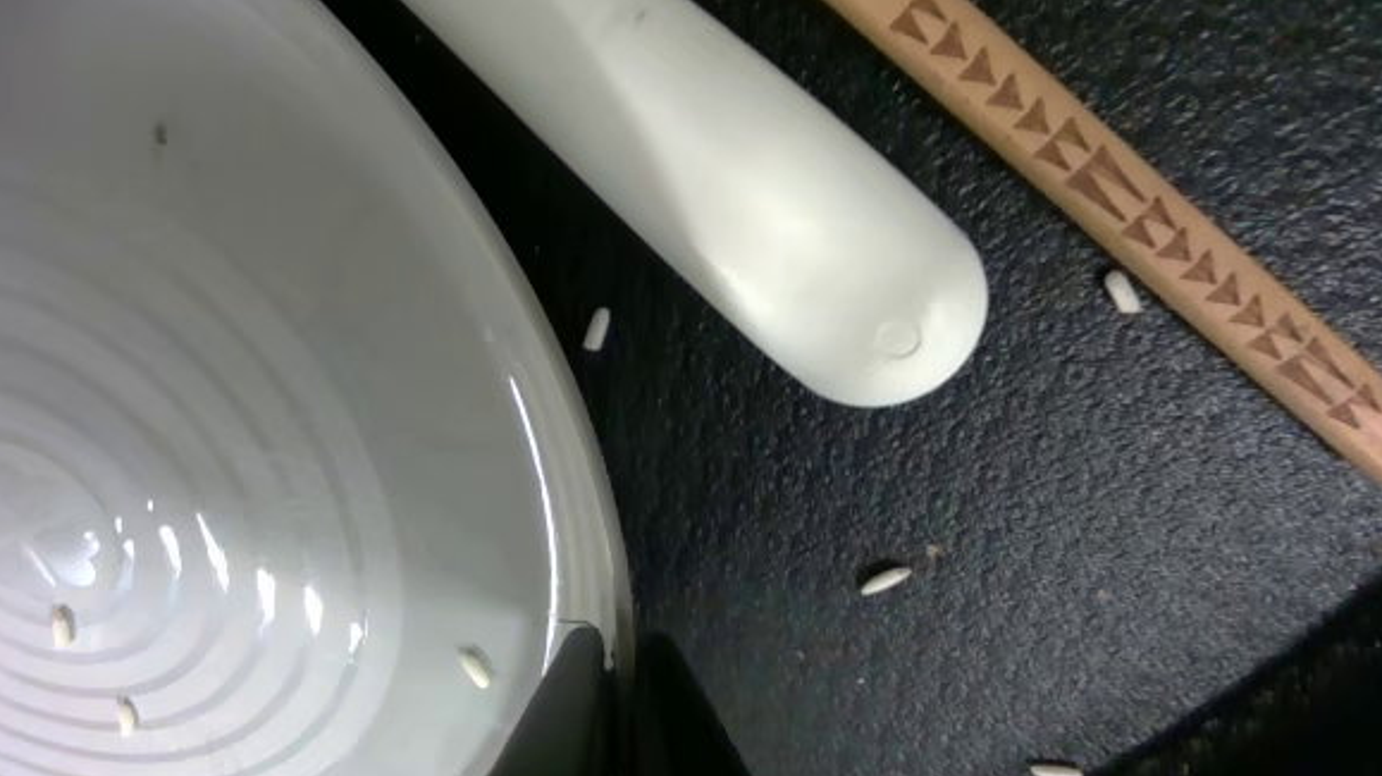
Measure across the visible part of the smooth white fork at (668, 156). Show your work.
True span ≈ 2.2 cm
Endpoints: (616, 213), (762, 56)
Span in pixels = √((762 − 616)² + (213 − 56)²) = 214 px
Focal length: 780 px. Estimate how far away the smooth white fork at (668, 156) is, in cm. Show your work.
Distance from the camera = focal length × true span ÷ span in pixels = 780 × 2.2 ÷ 214 = 8.0 cm
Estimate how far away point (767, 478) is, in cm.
9.7
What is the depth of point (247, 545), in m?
0.110
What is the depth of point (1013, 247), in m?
0.082
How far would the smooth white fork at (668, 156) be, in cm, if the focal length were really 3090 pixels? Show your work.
Distance from the camera = focal length × true span ÷ span in pixels = 3090 × 2.2 ÷ 214 = 31.8 cm
